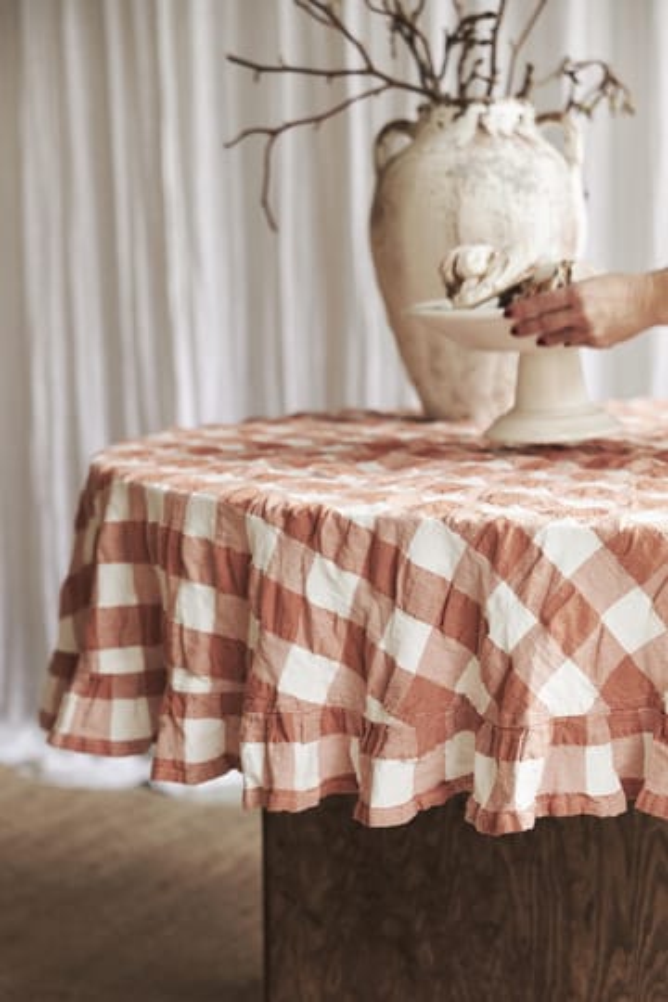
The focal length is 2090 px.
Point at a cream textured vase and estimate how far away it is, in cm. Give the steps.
Pixel: (468, 206)
Edges: (427, 414), (494, 102)
Span in the image = sqrt((494 - 427)^2 + (414 - 102)^2) = 319 px
Actual span ≈ 41.3 cm
Distance = focal length * actual span / span in the image = 2090 * 41.3 / 319 = 270.6 cm
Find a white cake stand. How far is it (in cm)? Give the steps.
Pixel: (537, 379)
Edges: (435, 299), (600, 436)
Span in the image = sqrt((600 - 435)^2 + (436 - 299)^2) = 214 px
Actual span ≈ 24.9 cm
Distance = focal length * actual span / span in the image = 2090 * 24.9 / 214 = 243.2 cm
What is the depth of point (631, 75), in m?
3.316
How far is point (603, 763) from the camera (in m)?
1.940
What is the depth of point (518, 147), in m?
2.693
